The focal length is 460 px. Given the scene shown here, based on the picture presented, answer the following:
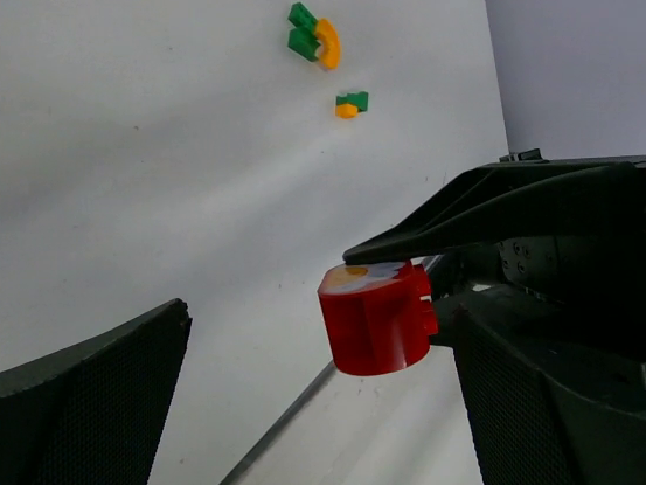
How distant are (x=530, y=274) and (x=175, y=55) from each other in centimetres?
27.9

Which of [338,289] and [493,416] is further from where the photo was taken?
[338,289]

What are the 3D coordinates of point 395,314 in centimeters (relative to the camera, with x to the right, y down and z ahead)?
(2.6, 2.6, 16.0)

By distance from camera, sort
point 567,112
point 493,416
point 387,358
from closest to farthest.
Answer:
1. point 493,416
2. point 387,358
3. point 567,112

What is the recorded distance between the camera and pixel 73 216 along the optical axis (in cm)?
28.9

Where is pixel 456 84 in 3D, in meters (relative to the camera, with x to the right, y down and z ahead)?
(0.186, -0.219, 0.635)

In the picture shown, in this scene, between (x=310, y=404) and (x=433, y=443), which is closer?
(x=310, y=404)

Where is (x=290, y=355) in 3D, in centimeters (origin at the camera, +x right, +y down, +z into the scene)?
(-3.1, 10.7, 43.1)

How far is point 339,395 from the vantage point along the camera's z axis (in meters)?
0.480

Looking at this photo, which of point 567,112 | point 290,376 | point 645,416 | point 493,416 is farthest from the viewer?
point 567,112

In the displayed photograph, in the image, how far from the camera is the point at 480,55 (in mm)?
684

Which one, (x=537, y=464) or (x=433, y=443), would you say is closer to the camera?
(x=537, y=464)

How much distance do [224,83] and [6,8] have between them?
0.143 meters

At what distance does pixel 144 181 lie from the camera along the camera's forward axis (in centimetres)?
32.0

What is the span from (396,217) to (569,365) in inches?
18.08

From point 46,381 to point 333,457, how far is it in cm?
45.3

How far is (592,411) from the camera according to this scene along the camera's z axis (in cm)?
6.5

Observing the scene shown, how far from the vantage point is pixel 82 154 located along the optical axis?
0.291m

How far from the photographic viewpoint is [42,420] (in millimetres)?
78

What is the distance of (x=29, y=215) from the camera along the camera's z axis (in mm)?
271

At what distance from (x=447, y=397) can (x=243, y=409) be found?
40.2cm

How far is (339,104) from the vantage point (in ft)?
1.496
